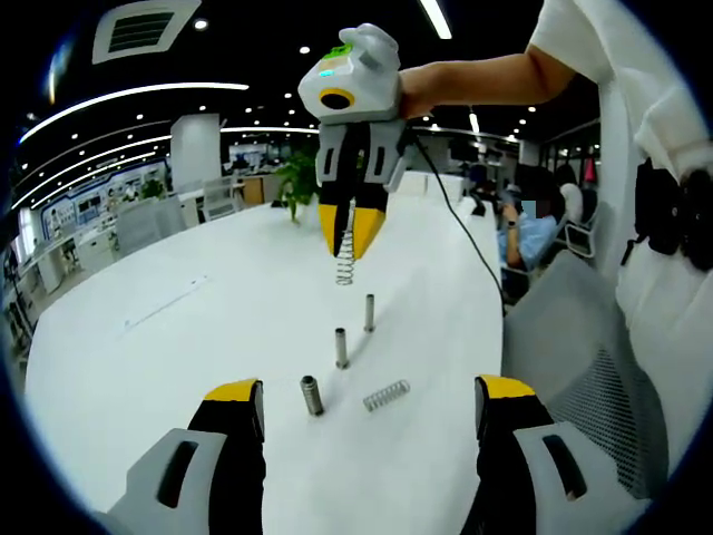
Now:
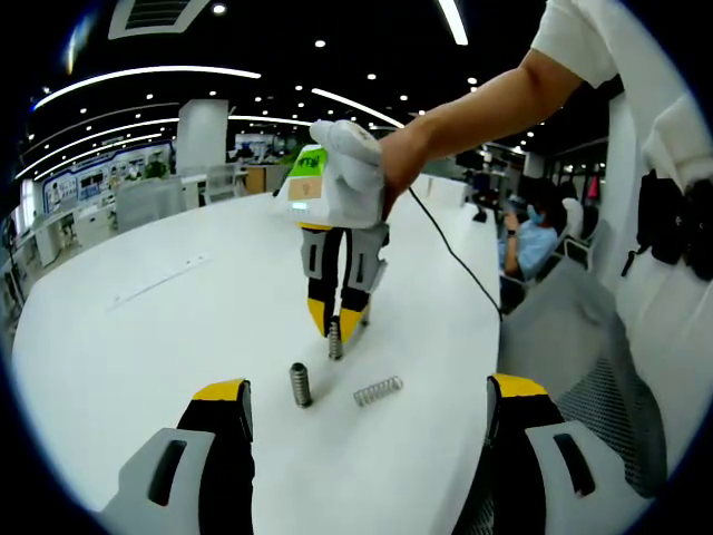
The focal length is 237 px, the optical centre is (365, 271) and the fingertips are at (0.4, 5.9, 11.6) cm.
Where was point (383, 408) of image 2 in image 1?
[392, 413]
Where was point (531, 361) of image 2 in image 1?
[536, 355]
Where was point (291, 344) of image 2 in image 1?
[300, 358]
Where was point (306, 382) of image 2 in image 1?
[317, 393]
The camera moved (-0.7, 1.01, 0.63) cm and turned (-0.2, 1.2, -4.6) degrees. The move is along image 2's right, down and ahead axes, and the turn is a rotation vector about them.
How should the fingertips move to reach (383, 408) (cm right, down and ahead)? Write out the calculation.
In image 1: (392, 413)
Lens distortion: too large to triangulate
Depth by eye ≈ 21.5 cm
Right of the camera ≈ 1.9 cm
Down from the camera ≈ 14.2 cm
Offset = (right, down, depth) - fingertips = (1.9, 14.2, 21.5) - (0.4, 5.9, 11.6) = (1.5, 8.3, 9.9) cm
Between the fingers? no
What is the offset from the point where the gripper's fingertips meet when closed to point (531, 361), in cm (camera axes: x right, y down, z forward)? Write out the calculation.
In image 1: (536, 355)
Lens distortion: too large to triangulate
Depth by eye ≈ 24.0 cm
Right of the camera ≈ 22.2 cm
Down from the camera ≈ 12.0 cm
Offset = (right, down, depth) - fingertips = (22.2, 12.0, 24.0) - (0.4, 5.9, 11.6) = (21.8, 6.1, 12.4) cm
Between the fingers? no
